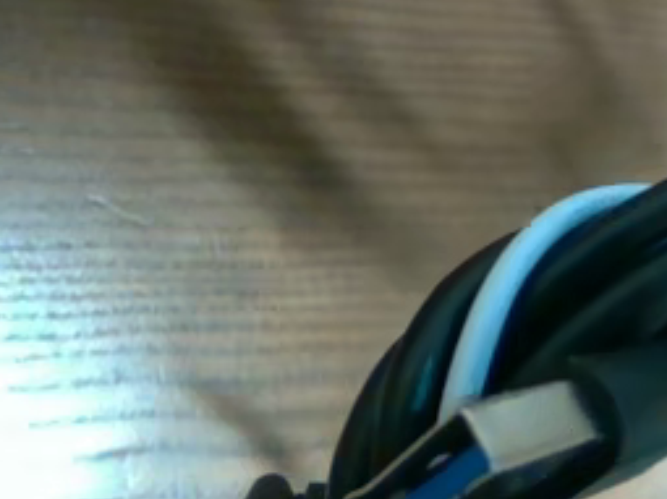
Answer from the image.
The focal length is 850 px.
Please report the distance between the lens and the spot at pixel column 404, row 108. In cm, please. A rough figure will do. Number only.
19
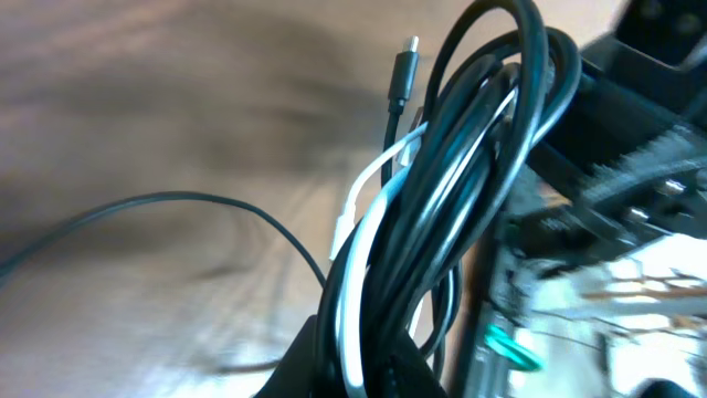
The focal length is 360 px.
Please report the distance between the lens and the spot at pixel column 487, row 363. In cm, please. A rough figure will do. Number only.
35
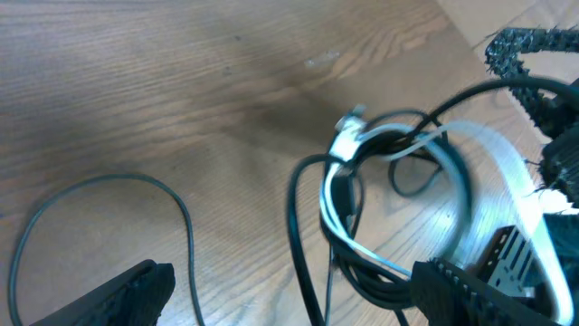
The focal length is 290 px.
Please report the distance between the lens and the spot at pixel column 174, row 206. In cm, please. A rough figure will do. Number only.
31
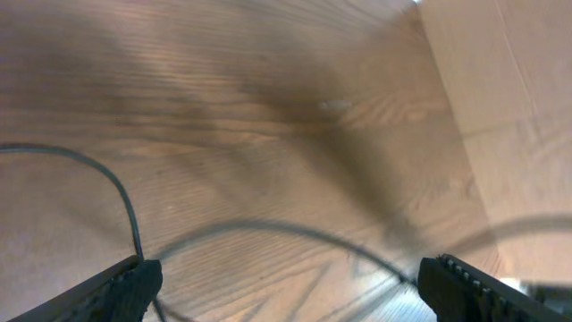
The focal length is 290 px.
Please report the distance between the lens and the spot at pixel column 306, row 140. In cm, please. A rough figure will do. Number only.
42
